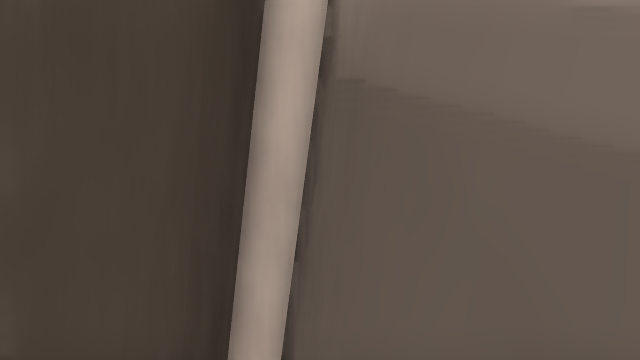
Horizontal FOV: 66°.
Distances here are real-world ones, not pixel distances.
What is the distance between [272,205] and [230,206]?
0.684ft

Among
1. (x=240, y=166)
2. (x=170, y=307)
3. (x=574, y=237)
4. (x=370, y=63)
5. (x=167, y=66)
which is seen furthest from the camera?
(x=240, y=166)

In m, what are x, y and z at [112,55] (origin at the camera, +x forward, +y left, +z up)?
(0.190, 0.080, 0.048)

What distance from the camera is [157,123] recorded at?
26.4cm

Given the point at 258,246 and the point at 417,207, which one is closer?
the point at 417,207

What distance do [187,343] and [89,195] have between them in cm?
30.3

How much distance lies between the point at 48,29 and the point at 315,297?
23.2 centimetres

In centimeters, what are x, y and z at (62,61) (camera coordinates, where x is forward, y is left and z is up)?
(15.1, 7.9, 3.6)

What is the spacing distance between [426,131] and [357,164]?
99mm

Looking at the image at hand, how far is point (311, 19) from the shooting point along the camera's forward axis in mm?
798

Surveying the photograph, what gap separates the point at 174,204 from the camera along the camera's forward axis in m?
0.328

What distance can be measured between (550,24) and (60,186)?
0.153 meters

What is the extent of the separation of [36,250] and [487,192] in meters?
0.138

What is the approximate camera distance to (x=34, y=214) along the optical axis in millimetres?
146

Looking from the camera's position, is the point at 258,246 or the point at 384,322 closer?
the point at 384,322

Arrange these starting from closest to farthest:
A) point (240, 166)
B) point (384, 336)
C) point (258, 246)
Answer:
point (384, 336), point (240, 166), point (258, 246)

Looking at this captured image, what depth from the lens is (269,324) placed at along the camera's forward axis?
919 mm

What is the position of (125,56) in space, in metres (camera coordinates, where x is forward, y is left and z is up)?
(0.204, 0.080, 0.051)

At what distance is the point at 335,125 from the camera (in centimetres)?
33.5

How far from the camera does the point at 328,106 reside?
1.436 feet

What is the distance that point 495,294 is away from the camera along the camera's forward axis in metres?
0.060

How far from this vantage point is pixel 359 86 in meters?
0.226

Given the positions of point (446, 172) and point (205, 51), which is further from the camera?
point (205, 51)
